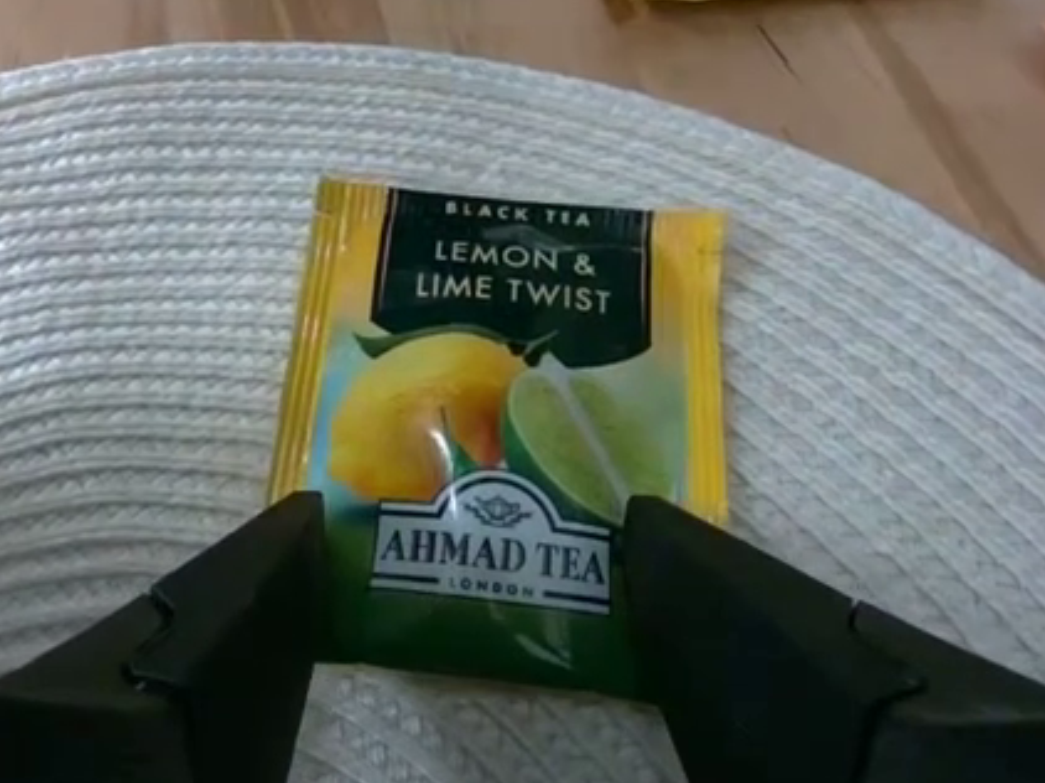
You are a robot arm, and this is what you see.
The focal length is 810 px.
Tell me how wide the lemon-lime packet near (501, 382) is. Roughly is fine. 6 centimeters
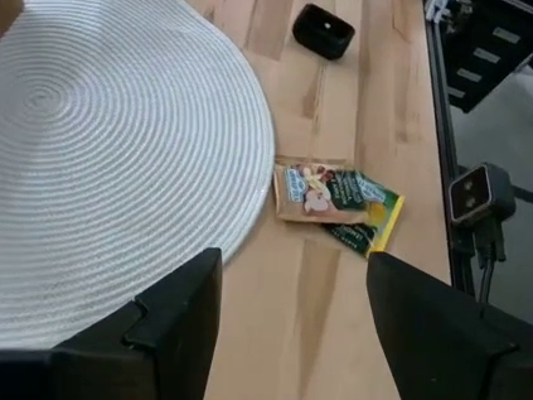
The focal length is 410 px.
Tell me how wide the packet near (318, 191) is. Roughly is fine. 7 centimeters
